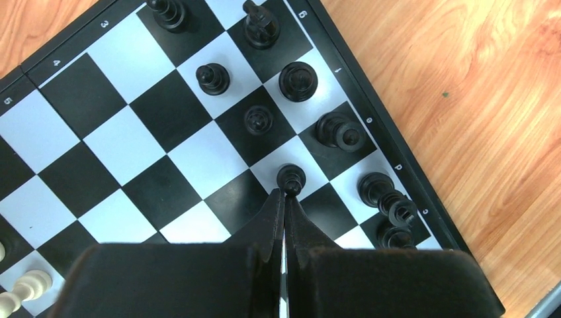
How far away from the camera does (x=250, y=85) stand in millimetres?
147

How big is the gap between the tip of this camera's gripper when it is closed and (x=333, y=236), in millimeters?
40

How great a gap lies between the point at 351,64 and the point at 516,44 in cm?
10.2

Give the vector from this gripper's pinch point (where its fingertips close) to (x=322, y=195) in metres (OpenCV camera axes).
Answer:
(0.021, 0.000, 0.010)

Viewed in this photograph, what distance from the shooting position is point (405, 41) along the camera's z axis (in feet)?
0.53

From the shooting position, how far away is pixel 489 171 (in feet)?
0.58

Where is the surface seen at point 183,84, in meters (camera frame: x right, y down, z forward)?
(-0.052, -0.039, 0.146)

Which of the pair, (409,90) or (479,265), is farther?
(479,265)

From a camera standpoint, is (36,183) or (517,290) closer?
(36,183)

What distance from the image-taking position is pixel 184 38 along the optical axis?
141mm

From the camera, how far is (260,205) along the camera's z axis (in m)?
0.16

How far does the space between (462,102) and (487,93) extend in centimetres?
1.6

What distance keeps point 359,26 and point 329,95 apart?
46 mm

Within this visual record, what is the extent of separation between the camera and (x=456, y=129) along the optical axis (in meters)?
0.17

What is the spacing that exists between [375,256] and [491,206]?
19.4cm

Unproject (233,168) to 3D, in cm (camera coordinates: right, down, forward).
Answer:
(-2.8, 0.4, 15.5)

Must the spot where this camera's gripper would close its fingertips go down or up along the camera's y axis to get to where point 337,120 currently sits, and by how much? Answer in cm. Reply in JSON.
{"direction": "up", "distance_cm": 3.9}

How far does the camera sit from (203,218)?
0.16 m

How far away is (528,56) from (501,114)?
35 millimetres

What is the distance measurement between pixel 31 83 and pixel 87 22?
4.3 centimetres

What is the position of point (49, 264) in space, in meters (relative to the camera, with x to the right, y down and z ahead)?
(-0.137, 0.059, 0.163)

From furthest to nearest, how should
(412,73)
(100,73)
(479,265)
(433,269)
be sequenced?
(479,265) → (412,73) → (100,73) → (433,269)

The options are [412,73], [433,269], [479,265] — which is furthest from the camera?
[479,265]

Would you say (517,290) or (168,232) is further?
(517,290)

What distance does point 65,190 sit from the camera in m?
0.15

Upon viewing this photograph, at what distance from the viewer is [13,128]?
0.15 metres

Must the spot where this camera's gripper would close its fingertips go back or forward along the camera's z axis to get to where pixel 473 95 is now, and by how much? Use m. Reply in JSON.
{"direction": "forward", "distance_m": 0.019}
